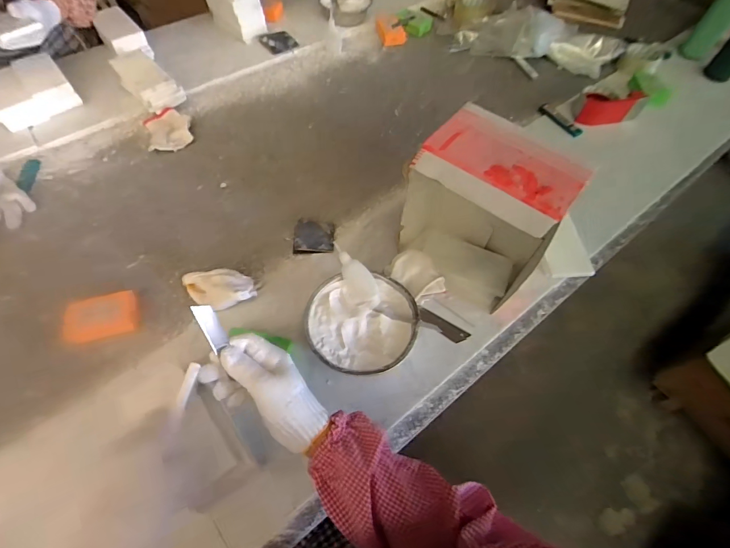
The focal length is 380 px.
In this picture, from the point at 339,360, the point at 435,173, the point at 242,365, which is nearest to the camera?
the point at 242,365

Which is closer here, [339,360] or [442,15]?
[339,360]

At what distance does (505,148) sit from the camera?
1.550 ft

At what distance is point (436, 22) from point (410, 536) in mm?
1273

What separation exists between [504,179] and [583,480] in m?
1.41

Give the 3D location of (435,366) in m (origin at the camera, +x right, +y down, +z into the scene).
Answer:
(0.107, 0.140, 0.579)

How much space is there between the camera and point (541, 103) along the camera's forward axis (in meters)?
0.96

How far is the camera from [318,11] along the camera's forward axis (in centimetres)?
111.7

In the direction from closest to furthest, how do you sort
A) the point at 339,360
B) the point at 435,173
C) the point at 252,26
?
the point at 435,173, the point at 339,360, the point at 252,26

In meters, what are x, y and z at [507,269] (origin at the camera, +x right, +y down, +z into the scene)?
(0.236, -0.008, 0.636)

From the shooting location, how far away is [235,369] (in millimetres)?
394

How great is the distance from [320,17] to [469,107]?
2.768 feet

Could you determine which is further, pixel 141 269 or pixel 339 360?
pixel 141 269

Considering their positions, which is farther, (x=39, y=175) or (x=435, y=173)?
(x=39, y=175)

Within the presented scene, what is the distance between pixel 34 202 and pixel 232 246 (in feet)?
1.23

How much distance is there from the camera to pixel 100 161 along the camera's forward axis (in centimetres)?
79.0

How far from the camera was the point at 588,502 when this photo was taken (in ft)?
4.37

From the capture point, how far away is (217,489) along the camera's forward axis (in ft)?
1.41

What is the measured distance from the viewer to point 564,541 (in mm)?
1360

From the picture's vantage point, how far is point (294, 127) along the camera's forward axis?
86.2 cm

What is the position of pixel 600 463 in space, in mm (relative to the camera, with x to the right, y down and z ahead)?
(814, 654, 1327)

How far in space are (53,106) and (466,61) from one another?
3.319 feet

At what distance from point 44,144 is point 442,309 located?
878 millimetres
